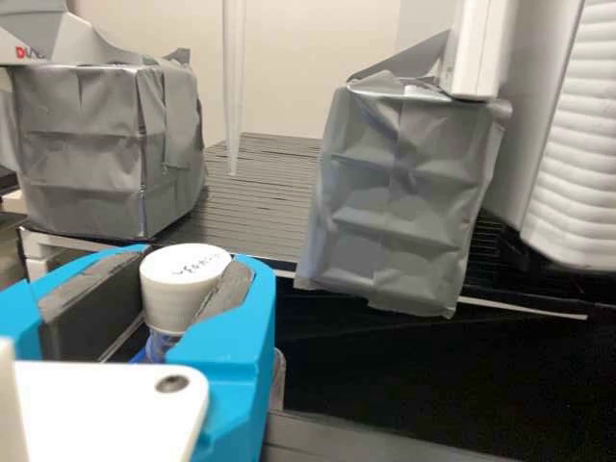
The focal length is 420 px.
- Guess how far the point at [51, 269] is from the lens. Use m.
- Looks like 0.328 meters.
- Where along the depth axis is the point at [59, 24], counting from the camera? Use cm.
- It's roughly 28.2 centimeters from the lens.
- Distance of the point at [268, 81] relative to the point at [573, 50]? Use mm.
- My estimate is 652 millimeters.
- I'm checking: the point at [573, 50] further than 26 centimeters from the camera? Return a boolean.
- False
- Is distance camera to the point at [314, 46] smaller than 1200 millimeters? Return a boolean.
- True
